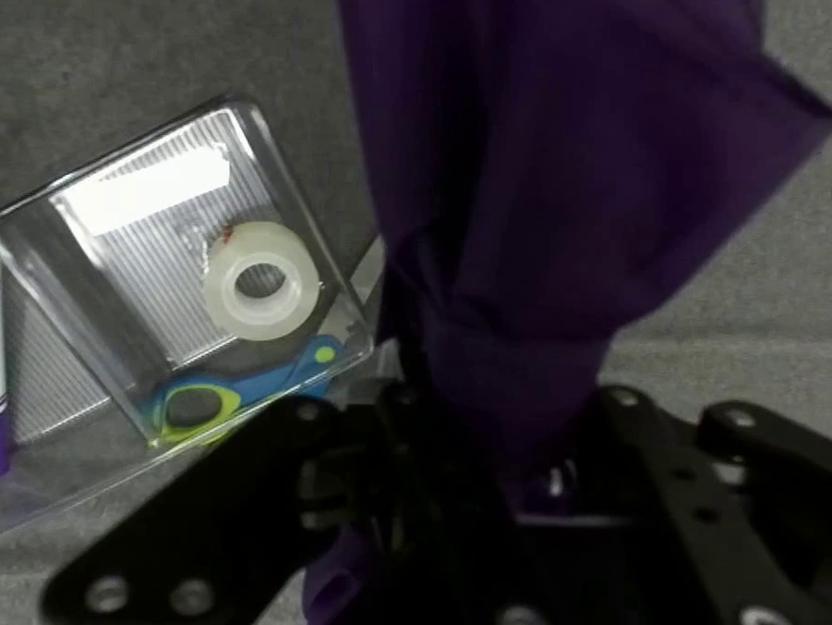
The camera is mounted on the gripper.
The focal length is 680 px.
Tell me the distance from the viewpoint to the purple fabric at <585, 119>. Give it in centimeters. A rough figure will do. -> 12 cm
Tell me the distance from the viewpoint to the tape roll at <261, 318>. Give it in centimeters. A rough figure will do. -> 31 cm
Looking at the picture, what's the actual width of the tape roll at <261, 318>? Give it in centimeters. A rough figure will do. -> 5 cm
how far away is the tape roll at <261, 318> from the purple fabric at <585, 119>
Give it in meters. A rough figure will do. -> 0.22 m
